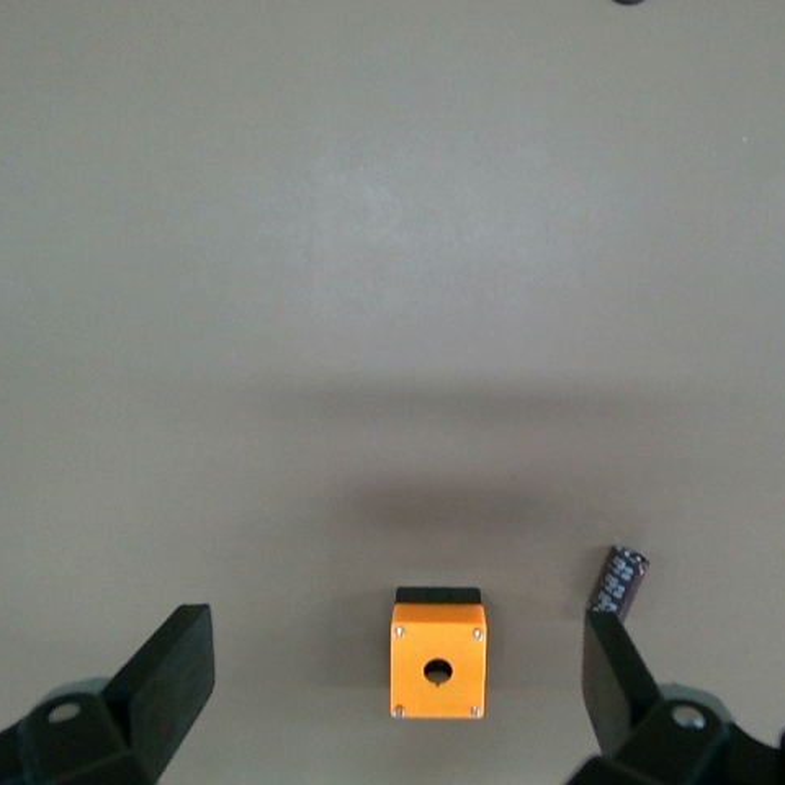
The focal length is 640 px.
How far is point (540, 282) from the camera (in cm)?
49.4
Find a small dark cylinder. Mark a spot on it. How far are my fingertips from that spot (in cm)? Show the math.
Where the fingertips would meet: pixel (404, 625), depth ≈ 16.4 cm
Small dark cylinder: pixel (623, 579), depth ≈ 50.6 cm
Forward = object depth − fingertip depth = 50.6 − 16.4 = 34.2 cm
Right of the fingertips ≈ 15.4 cm
Down from the fingertips ≈ 8.8 cm
Distance = √(forward² + right² + down²) = √(34.2² + 15.4² + 8.8²) = 38.5 cm
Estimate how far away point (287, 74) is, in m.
0.467
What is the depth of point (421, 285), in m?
0.493
